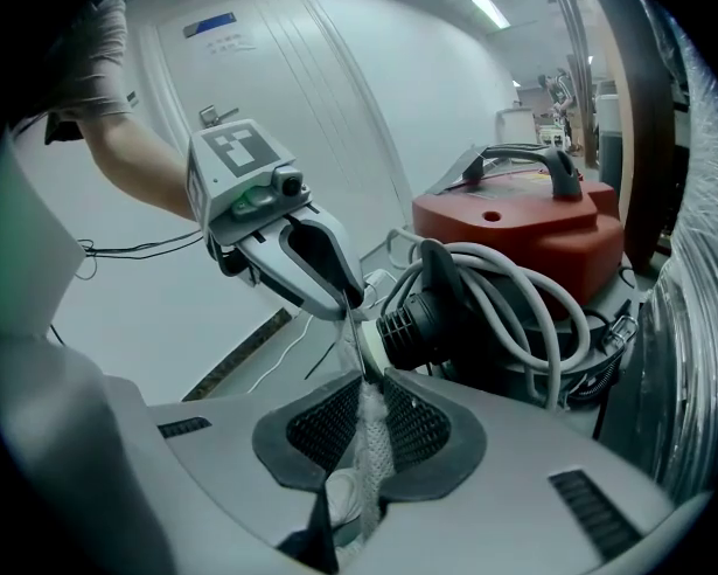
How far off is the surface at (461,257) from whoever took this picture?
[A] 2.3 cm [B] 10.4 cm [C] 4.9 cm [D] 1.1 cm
B
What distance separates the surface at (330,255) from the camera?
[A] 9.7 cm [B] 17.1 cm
B
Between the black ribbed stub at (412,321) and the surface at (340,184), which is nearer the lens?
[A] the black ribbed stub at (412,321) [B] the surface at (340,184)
A
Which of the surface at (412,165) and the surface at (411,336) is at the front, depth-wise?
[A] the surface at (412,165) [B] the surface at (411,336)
B
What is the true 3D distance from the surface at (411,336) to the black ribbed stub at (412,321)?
1.0 cm.
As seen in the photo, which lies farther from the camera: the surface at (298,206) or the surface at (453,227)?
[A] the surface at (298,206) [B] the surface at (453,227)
A
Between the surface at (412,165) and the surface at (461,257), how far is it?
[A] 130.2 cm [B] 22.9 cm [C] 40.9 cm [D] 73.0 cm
A
